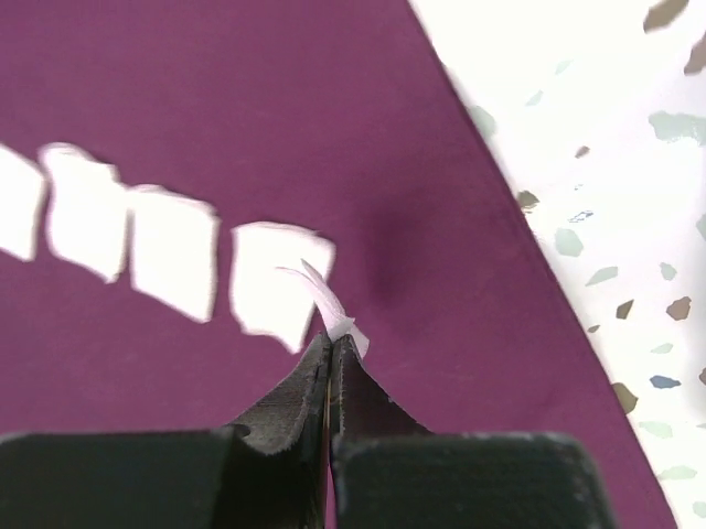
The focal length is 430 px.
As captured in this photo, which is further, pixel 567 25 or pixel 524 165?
pixel 524 165

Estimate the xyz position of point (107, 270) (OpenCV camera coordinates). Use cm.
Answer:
(-14.9, 0.1, 25.1)

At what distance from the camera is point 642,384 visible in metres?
0.20

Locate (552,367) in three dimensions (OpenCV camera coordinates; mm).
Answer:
(91, 47, 202)

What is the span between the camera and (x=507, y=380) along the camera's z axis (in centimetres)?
21.1

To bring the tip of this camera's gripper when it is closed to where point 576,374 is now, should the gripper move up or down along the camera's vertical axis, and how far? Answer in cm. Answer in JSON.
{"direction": "down", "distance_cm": 2.5}

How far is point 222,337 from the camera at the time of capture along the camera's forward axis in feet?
0.82

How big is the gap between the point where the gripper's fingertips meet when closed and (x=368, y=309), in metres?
0.07

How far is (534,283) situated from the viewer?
0.19 meters

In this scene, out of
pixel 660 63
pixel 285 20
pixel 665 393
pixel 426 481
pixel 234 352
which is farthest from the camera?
pixel 234 352

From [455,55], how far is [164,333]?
22.0 centimetres

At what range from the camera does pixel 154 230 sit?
0.753ft

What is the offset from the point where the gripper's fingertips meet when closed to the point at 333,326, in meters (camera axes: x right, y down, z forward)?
(-0.001, -0.005, -0.005)

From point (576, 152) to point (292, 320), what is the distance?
6.03 inches

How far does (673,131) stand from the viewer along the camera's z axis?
15.6cm

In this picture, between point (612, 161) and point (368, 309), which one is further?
point (368, 309)

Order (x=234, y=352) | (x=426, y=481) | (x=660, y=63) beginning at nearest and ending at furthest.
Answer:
(x=426, y=481)
(x=660, y=63)
(x=234, y=352)

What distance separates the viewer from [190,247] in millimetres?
228

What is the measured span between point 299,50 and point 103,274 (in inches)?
6.98

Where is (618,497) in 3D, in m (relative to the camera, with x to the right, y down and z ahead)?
(0.135, 0.120, 0.222)

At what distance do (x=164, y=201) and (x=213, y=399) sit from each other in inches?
5.13

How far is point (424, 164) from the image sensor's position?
0.592 feet

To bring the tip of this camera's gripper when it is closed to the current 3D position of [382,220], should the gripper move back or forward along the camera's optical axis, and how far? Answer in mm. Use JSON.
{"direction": "forward", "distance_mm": 47}

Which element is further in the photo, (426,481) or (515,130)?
(515,130)

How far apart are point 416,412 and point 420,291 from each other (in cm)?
7.5

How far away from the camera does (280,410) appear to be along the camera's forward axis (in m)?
0.08
